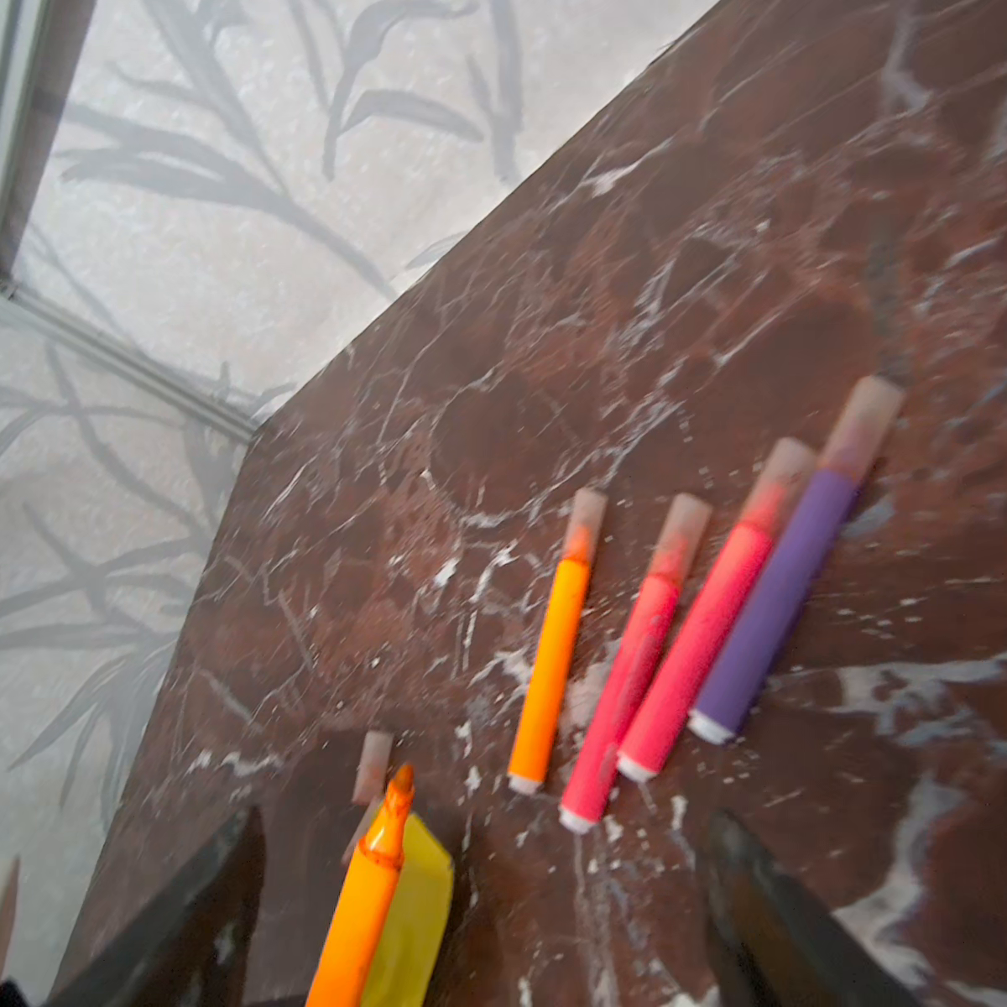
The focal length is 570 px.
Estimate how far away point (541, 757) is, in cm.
24.6
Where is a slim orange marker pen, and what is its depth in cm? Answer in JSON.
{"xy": [546, 690], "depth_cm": 25.5}
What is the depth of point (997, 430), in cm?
18.0
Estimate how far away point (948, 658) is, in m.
0.167
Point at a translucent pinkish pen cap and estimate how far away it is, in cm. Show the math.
Location: (591, 501)
Opposite edges: (576, 558), (593, 489)
Size in the image = sqrt((593 - 576)**2 + (558 - 489)**2) = 71 px
Real size ~ 3.4 cm
Depth = focal length * real size / size in the image = 570 * 3.4 / 71 = 27.3 cm
